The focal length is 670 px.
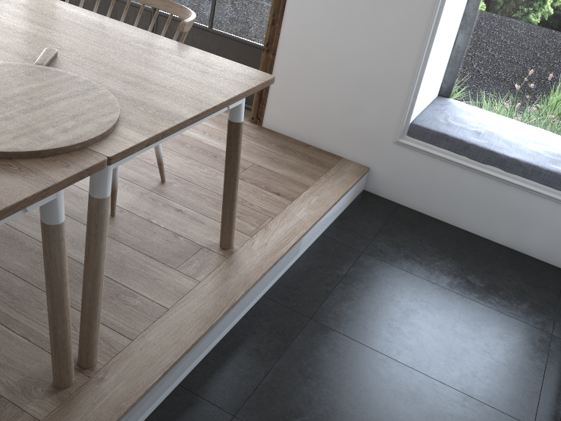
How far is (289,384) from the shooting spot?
2389 millimetres

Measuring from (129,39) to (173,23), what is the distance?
1.65 m

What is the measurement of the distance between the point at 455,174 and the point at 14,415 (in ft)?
7.84

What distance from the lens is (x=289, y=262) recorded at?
2944mm

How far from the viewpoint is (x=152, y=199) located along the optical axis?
297 cm

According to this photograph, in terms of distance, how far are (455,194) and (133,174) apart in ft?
5.41

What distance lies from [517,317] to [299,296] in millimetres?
974

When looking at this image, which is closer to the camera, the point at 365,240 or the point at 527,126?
the point at 365,240

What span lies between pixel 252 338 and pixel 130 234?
0.65 metres

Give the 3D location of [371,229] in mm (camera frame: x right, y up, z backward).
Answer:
(454, -93, -3388)

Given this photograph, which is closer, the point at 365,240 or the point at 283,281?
the point at 283,281

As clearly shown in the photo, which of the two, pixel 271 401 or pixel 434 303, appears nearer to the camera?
pixel 271 401

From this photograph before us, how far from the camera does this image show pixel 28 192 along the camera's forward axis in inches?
58.0

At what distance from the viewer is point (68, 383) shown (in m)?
2.00

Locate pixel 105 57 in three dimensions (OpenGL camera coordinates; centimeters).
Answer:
(-61, 53, -227)

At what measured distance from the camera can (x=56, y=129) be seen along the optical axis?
67.3 inches

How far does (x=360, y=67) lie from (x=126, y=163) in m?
1.30

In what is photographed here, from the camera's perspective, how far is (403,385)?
249 cm

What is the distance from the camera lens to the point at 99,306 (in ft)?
6.59

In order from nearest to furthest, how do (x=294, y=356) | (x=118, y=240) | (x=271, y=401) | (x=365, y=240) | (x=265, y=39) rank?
(x=271, y=401), (x=294, y=356), (x=118, y=240), (x=365, y=240), (x=265, y=39)

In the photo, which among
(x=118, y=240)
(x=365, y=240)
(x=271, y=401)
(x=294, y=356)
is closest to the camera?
(x=271, y=401)

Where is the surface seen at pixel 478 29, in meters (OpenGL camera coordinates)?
(1.11, 1.01, -3.70)

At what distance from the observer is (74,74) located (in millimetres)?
2041
